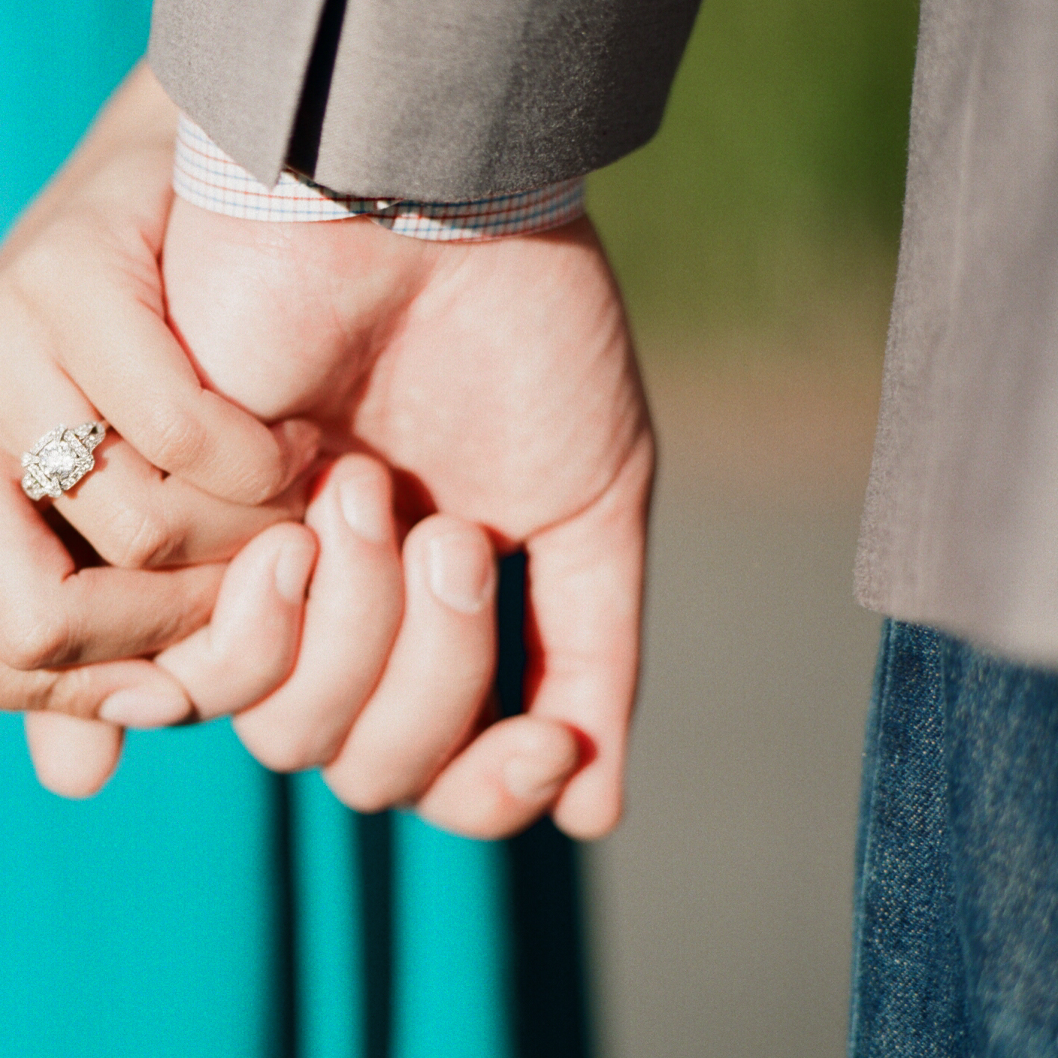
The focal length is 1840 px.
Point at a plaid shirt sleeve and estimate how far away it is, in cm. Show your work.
Location: (321, 204)
Endpoints: (173, 177), (578, 218)
Size in pixels = sqrt((578 - 173)^2 + (218 - 177)^2) = 407 px
Real size: about 7.2 cm
Distance from the camera = focal length * real size / size in pixels = 1840 * 7.2 / 407 = 32.6 cm
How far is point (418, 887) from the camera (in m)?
0.400
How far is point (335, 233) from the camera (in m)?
0.324
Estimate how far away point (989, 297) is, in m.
0.251
